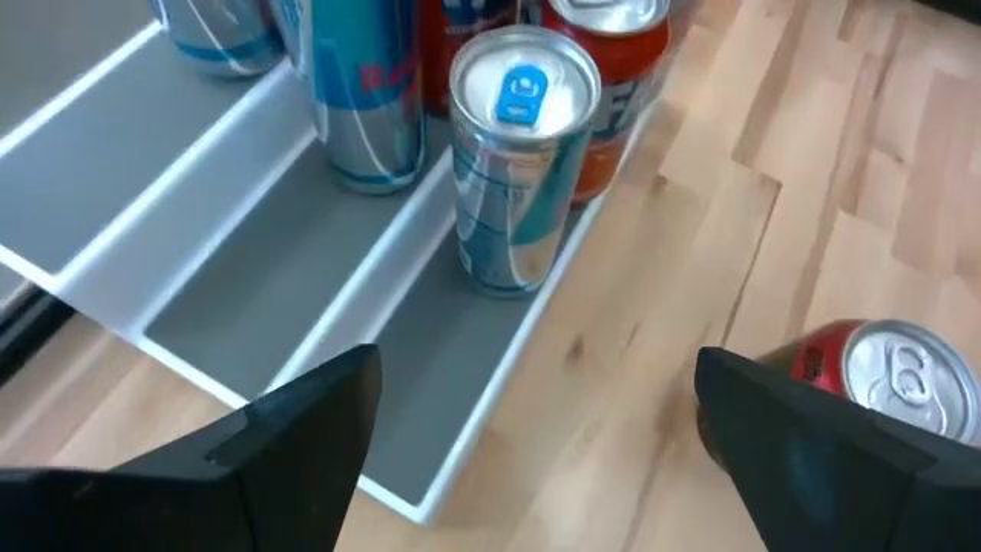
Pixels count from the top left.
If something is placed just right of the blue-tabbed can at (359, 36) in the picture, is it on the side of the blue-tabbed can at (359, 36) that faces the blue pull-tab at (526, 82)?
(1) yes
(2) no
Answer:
1
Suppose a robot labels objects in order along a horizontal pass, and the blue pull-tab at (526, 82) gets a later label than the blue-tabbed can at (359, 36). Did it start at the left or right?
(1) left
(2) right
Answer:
1
